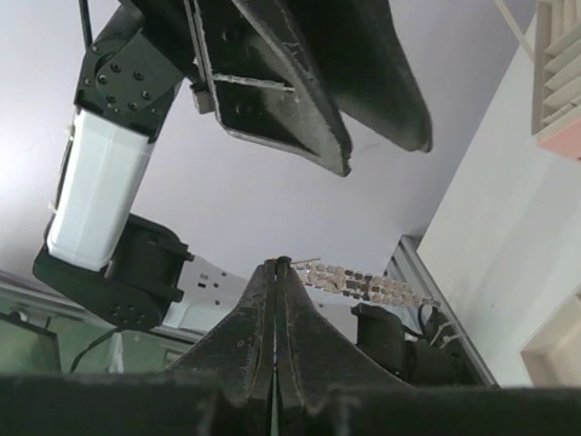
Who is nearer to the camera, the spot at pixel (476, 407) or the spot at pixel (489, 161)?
spot at pixel (476, 407)
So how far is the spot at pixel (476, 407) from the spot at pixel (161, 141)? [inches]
31.2
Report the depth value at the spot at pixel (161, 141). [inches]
31.0
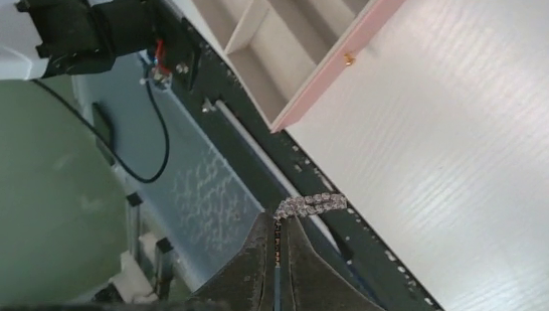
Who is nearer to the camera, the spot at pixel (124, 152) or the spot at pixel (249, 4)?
spot at pixel (249, 4)
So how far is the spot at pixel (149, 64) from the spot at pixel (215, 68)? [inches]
6.7
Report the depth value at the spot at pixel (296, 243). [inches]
4.4
